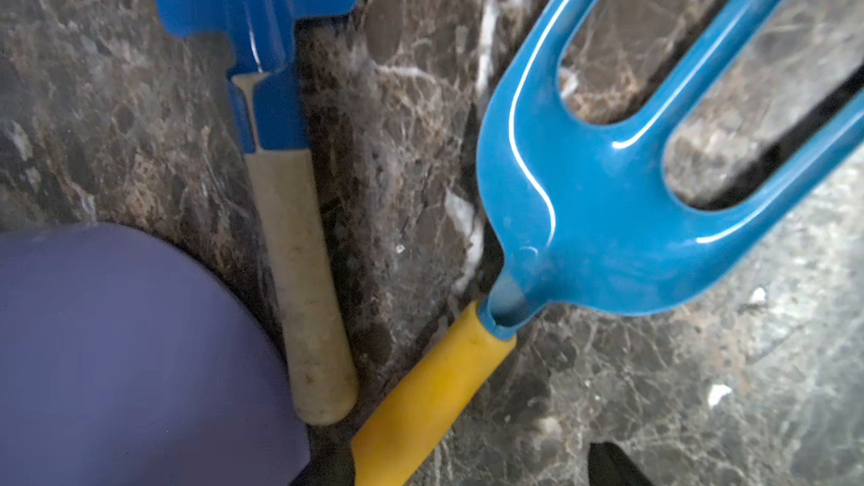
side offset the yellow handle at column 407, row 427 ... left by 0.8 inches
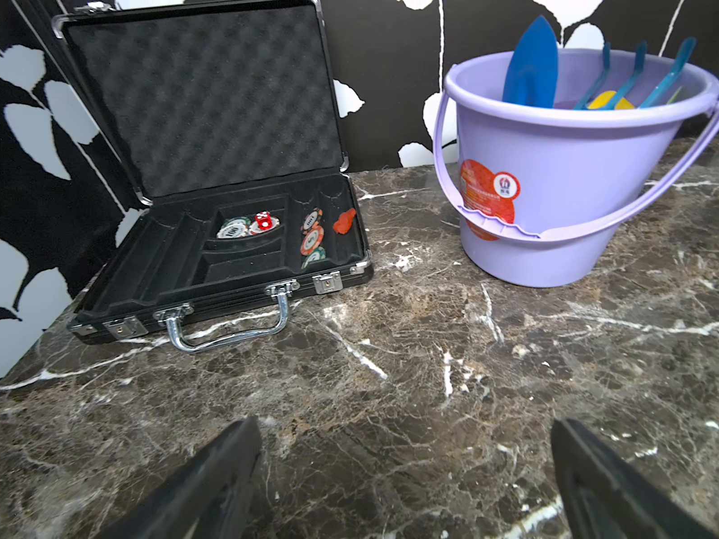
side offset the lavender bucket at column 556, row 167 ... right by 4.5 inches
